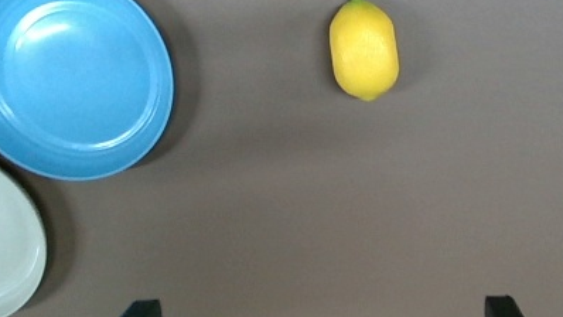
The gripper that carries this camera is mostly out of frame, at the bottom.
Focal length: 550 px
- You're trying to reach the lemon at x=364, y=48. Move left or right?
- right
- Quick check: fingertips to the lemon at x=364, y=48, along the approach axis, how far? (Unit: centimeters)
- 30.6 centimeters
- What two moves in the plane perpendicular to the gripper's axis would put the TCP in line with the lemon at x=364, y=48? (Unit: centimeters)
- right by 1.6 centimeters / up by 7.2 centimeters
